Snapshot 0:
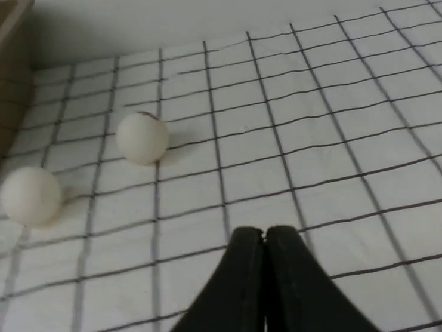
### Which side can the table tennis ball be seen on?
left

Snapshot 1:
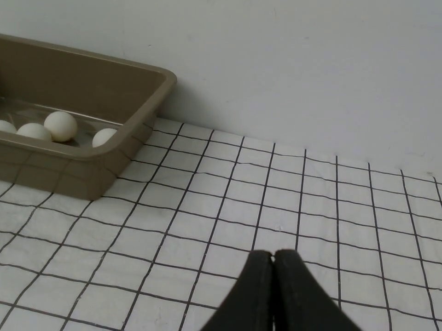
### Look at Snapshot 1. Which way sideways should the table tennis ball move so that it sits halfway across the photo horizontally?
right

